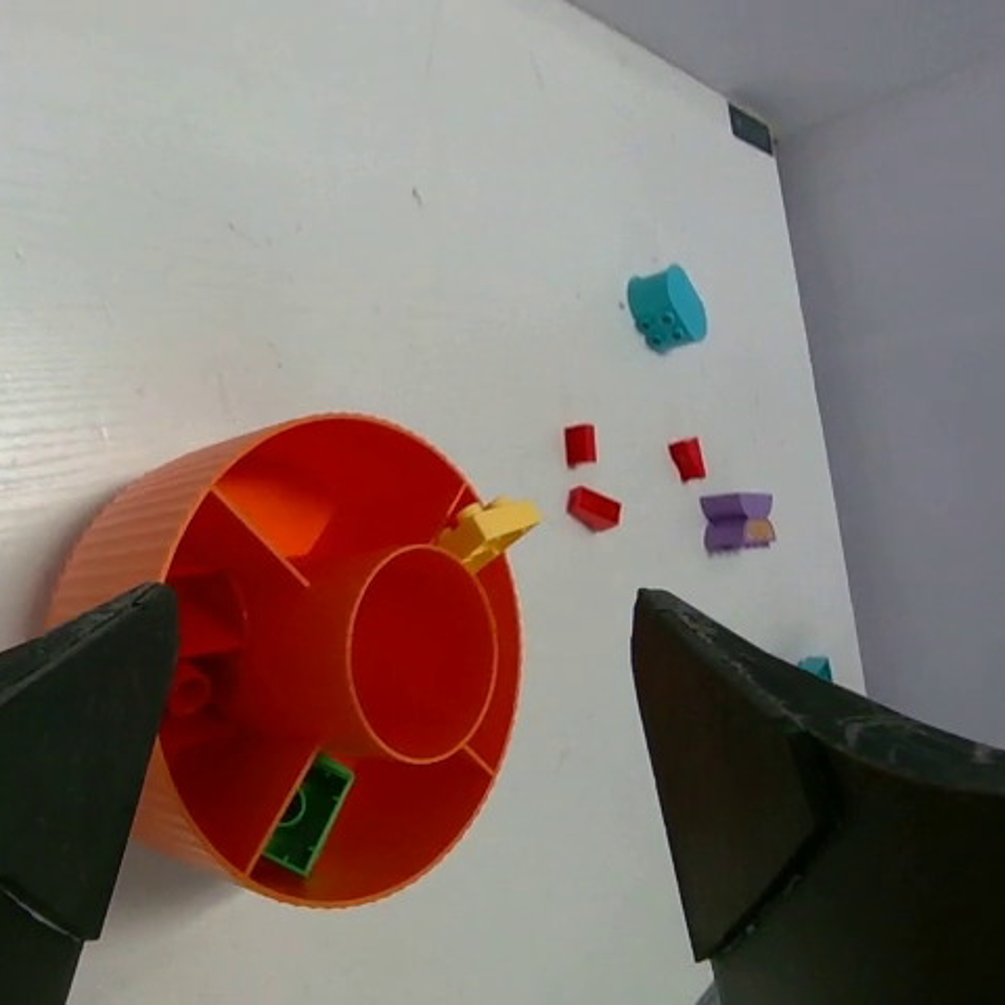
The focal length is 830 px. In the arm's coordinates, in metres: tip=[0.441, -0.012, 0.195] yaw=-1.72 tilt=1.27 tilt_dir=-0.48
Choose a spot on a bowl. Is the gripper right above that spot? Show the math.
Bowl: pixel (122, 557)
Spot straight below the gripper: (24, 646)
Error right in the picture ≈ -0.004 m
Error up in the picture ≈ 0.021 m
Picture right, in the arm's axes = (cos(yaw), sin(yaw)) = (cos(-1.72), sin(-1.72)) = (-0.149, -0.989)
Picture up, in the arm's axes = (-sin(yaw), cos(yaw)) = (0.989, -0.149)
Move = error right × picture right + error up × picture up = -0.004 × (-0.149, -0.989) + 0.021 × (0.989, -0.149) = (0.021, 0.001) m
Goal = tip + move = (0.441, -0.012) + (0.021, 0.001) = (0.462, -0.011) m
Length of the move = √(0.021² + 0.001²) = 0.021 m
Lined up (within 0.02 m)? 0.021 ≥ 0.02, so no
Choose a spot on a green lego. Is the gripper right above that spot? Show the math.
Green lego: pixel (302, 817)
Spot straight below the gripper: (24, 646)
Error right in the picture ≈ 0.061 m
Error up in the picture ≈ -0.051 m
Picture right, in the arm's axes = (cos(yaw), sin(yaw)) = (cos(-1.72), sin(-1.72)) = (-0.149, -0.989)
Picture up, in the arm's axes = (-sin(yaw), cos(yaw)) = (0.989, -0.149)
Move = error right × picture right + error up × picture up = 0.061 × (-0.149, -0.989) + (-0.051) × (0.989, -0.149) = (-0.060, -0.053) m
Goal = tip + move = (0.441, -0.012) + (-0.060, -0.053) = (0.381, -0.065) m
Length of the move = √((-0.060)² + (-0.053)²) = 0.080 m
Lined up (within 0.02 m)? 0.080 ≥ 0.02, so no
